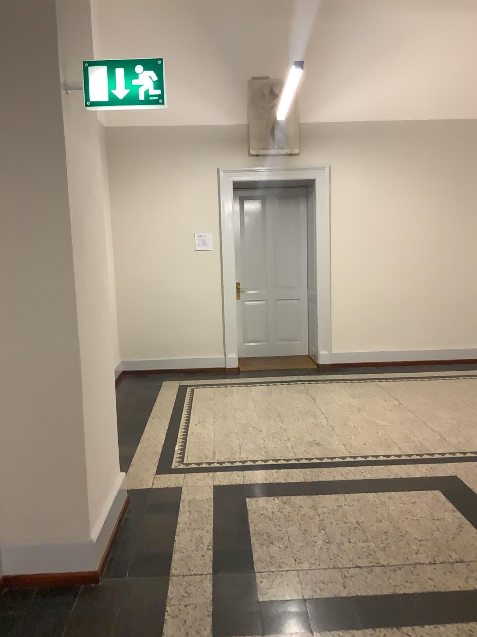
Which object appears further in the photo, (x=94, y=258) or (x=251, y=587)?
(x=94, y=258)

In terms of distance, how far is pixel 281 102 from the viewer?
4766 mm

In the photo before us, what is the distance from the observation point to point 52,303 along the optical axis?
7.72ft

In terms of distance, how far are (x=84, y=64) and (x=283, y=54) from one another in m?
2.75

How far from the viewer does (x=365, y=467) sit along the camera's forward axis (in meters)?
3.60

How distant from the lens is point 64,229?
7.63 feet

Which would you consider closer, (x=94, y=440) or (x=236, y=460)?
(x=94, y=440)

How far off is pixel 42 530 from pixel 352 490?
181 cm

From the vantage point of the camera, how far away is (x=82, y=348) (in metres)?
2.56

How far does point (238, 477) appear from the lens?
348cm

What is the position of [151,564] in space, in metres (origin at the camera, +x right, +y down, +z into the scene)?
(-0.41, 1.22, 2.55)

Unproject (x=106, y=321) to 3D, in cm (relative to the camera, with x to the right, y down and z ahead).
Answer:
(-72, 5, 290)

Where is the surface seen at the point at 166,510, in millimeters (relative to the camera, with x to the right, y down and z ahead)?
(-413, 1152, 3068)

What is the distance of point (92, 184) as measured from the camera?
276 cm

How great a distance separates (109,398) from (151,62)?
1.69m

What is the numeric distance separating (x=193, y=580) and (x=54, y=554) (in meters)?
0.66

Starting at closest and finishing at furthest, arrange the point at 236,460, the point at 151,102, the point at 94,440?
the point at 151,102 < the point at 94,440 < the point at 236,460

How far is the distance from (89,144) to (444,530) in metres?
2.75

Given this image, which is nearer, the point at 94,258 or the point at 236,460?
the point at 94,258

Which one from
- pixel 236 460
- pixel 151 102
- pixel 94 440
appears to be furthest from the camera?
pixel 236 460

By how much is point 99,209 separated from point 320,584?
219 cm

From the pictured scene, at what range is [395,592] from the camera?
232cm

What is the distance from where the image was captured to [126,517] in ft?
9.80
